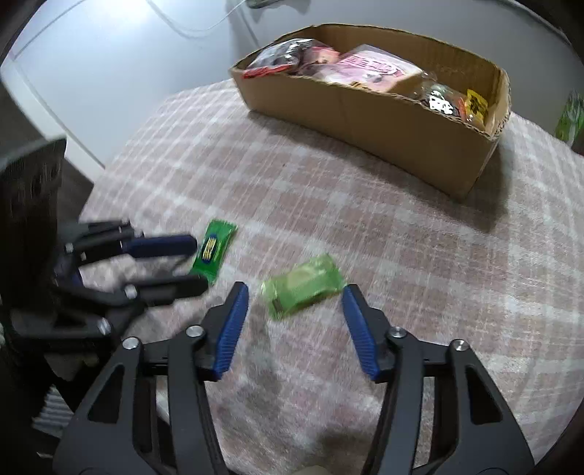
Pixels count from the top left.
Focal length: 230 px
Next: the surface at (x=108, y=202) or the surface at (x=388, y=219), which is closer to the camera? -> surface at (x=388, y=219)
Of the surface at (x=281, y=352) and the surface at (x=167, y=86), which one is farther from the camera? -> surface at (x=167, y=86)
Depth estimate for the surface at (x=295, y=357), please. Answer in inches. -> 4.5
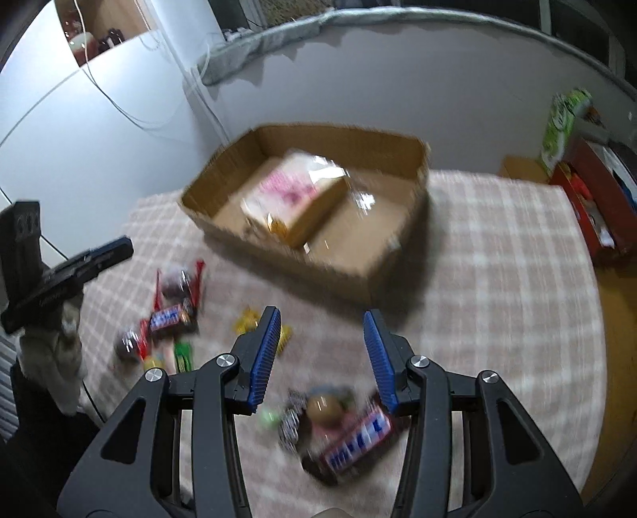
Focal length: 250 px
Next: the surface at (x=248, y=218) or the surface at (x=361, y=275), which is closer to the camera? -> surface at (x=361, y=275)
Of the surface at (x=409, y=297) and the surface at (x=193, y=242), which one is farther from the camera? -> surface at (x=193, y=242)
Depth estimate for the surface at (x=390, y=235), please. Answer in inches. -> 9.1
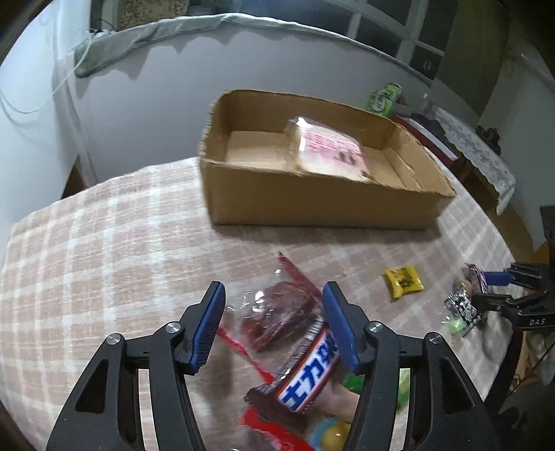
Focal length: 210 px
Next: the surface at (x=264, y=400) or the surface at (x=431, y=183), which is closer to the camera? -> surface at (x=264, y=400)
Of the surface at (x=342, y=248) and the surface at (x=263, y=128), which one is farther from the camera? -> surface at (x=263, y=128)
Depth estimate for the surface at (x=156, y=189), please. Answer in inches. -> 7.5
